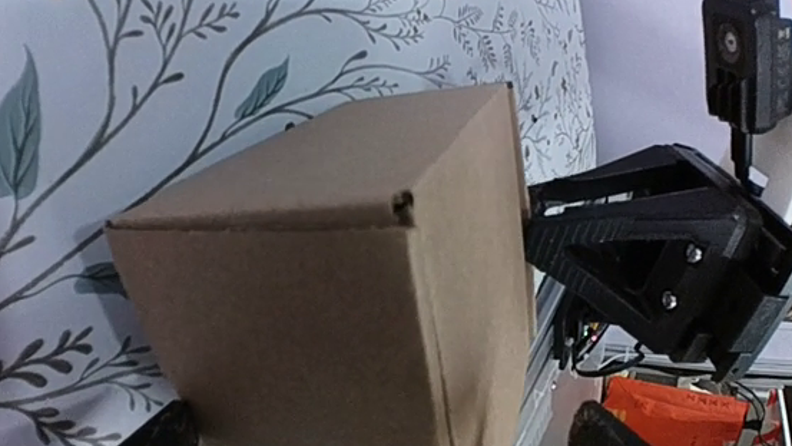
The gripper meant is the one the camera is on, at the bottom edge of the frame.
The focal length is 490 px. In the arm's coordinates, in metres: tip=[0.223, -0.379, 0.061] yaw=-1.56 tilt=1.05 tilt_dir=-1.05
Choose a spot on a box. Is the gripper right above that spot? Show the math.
Box: pixel (344, 320)
Where the gripper would land: (384, 436)
Error right in the image: about -0.023 m
Error up in the image: about 0.033 m
Image right, in the arm's axes = (cos(yaw), sin(yaw)) = (cos(-1.56), sin(-1.56)) = (0.011, -1.000)
Image up, in the arm's axes = (-sin(yaw), cos(yaw)) = (1.000, 0.011)
Move = error right * image right + error up * image up = -0.023 * (0.011, -1.000) + 0.033 * (1.000, 0.011) = (0.033, 0.023) m
Target = tip + move = (0.223, -0.379) + (0.033, 0.023) = (0.256, -0.356) m
Length of the move = sqrt(0.033^2 + 0.023^2) = 0.040 m
Lined up (within 0.02 m)? 0.040 >= 0.02, so no
